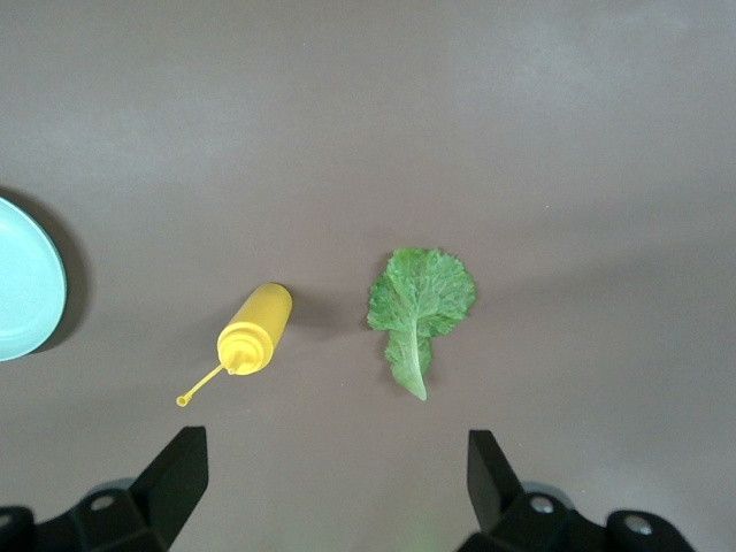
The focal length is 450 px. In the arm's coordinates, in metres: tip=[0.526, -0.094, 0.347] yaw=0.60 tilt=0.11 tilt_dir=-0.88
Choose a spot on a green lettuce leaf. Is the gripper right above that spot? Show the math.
Green lettuce leaf: at (419, 311)
Going straight down, the gripper lands at: (354, 261)
Offset right in the image: about 0.071 m
Offset up in the image: about -0.054 m
Image right, in the arm's axes = (cos(yaw), sin(yaw)) = (cos(0.60), sin(0.60)) = (0.825, 0.565)
Image up, in the arm's axes = (-sin(yaw), cos(yaw)) = (-0.565, 0.825)
Move = offset right * image right + offset up * image up = 0.071 * (0.825, 0.565) + (-0.054) * (-0.565, 0.825) = (0.089, -0.004) m
Goal = tip + move = (0.526, -0.094) + (0.089, -0.004) = (0.615, -0.098) m
Length of the move = sqrt(0.089^2 + (-0.004)^2) = 0.089 m
Lined up (within 0.02 m)? 0.089 >= 0.02, so no
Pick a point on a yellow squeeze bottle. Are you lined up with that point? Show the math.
Yellow squeeze bottle: at (254, 330)
Going straight down, the gripper lands at: (354, 261)
Offset right in the image: about -0.082 m
Offset up in the image: about -0.030 m
Image right, in the arm's axes = (cos(yaw), sin(yaw)) = (cos(0.60), sin(0.60)) = (0.825, 0.565)
Image up, in the arm's axes = (-sin(yaw), cos(yaw)) = (-0.565, 0.825)
Move = offset right * image right + offset up * image up = -0.082 * (0.825, 0.565) + (-0.030) * (-0.565, 0.825) = (-0.051, -0.071) m
Goal = tip + move = (0.526, -0.094) + (-0.051, -0.071) = (0.475, -0.165) m
Length of the move = sqrt((-0.051)^2 + (-0.071)^2) = 0.087 m
Lined up (within 0.02 m)? 0.087 >= 0.02, so no
